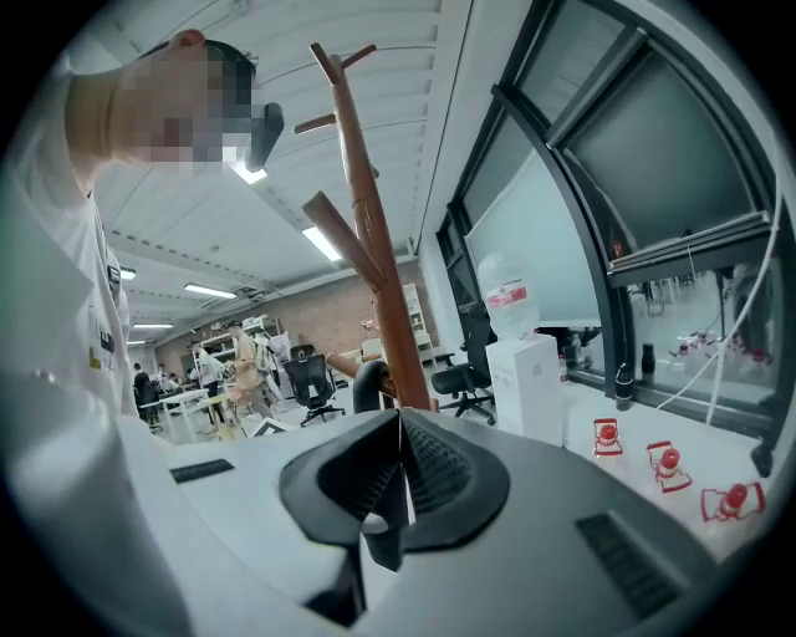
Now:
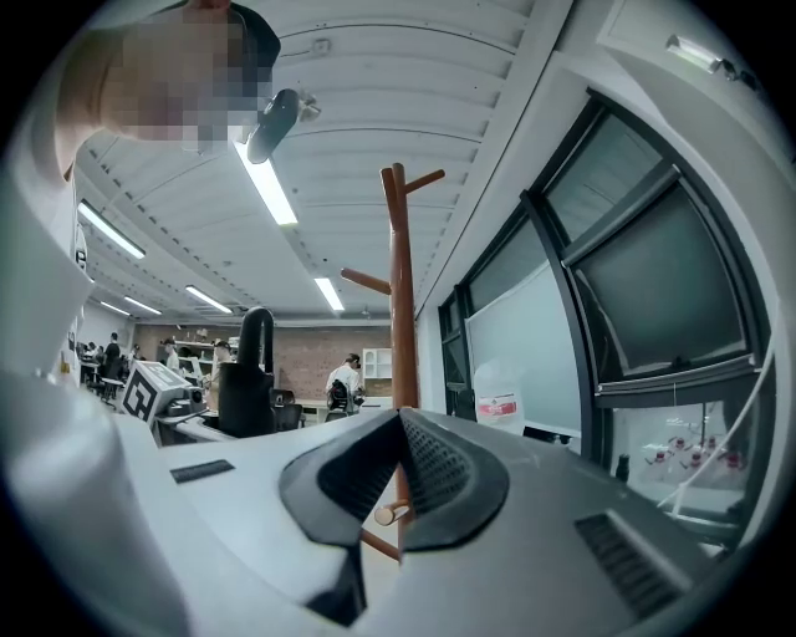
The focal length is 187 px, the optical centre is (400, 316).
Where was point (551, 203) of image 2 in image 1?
[525, 94]
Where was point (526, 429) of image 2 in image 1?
[541, 329]
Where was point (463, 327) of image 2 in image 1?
[464, 246]
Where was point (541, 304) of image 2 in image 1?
[536, 196]
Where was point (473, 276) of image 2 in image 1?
[464, 190]
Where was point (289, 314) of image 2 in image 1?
[291, 280]
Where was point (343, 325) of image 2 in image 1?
[346, 276]
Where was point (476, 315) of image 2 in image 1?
[475, 228]
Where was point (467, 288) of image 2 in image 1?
[460, 204]
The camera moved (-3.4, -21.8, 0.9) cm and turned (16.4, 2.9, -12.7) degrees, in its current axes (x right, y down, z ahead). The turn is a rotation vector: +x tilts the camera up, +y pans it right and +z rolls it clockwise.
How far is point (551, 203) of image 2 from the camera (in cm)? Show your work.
In image 1: (525, 94)
Lens distortion: too large to triangulate
Estimated depth ≈ 114.5 cm
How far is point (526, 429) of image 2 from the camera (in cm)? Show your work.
In image 1: (541, 329)
Lens distortion: too large to triangulate
Estimated depth ≈ 142.5 cm
